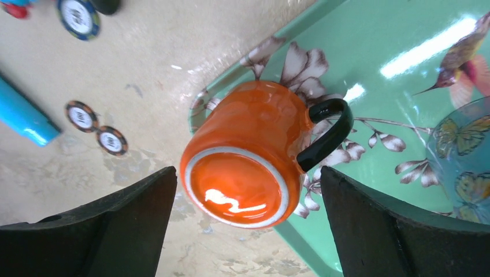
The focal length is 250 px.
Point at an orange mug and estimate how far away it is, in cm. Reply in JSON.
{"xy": [245, 164], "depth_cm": 14.8}
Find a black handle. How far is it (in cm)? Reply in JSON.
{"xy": [332, 107], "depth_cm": 18.2}
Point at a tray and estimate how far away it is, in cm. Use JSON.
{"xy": [385, 40], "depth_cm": 17.0}
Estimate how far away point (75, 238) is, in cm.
6.4
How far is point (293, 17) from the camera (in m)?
0.180
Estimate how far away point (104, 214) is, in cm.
7.8
